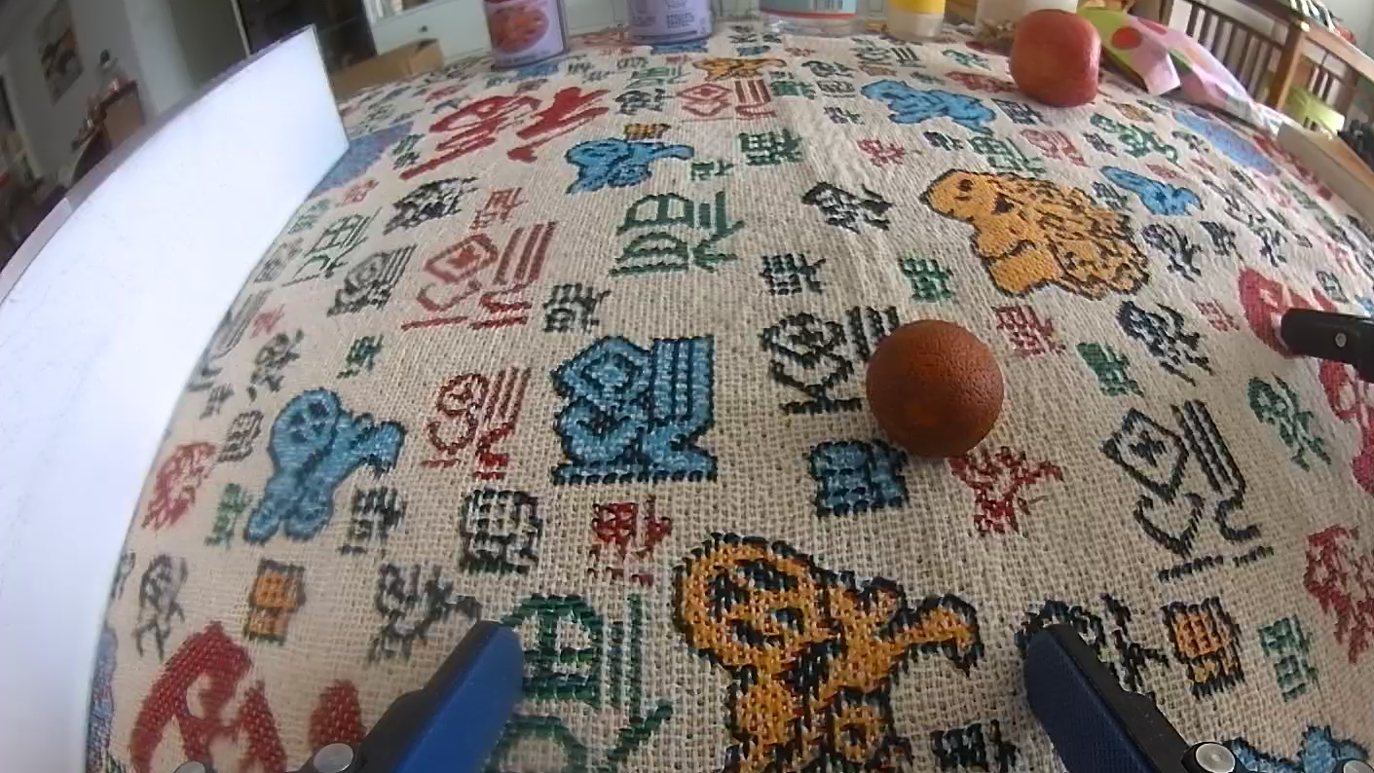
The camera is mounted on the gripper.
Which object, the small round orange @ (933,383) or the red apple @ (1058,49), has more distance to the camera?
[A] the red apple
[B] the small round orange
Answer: [A] the red apple
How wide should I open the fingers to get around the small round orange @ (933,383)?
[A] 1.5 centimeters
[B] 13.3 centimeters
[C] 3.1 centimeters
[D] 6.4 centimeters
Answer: [C] 3.1 centimeters
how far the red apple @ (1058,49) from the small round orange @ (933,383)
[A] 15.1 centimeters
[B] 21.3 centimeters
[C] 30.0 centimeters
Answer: [C] 30.0 centimeters
